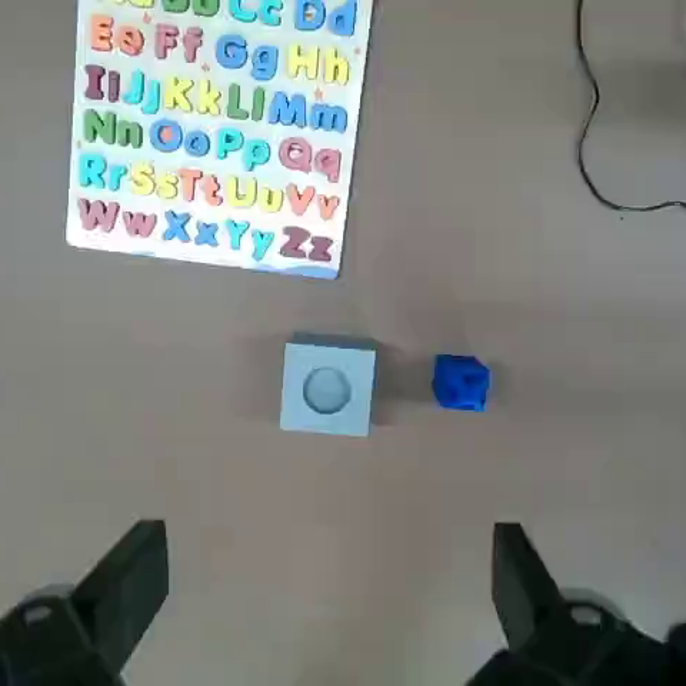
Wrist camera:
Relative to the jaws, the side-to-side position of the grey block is 0.034 m to the left.
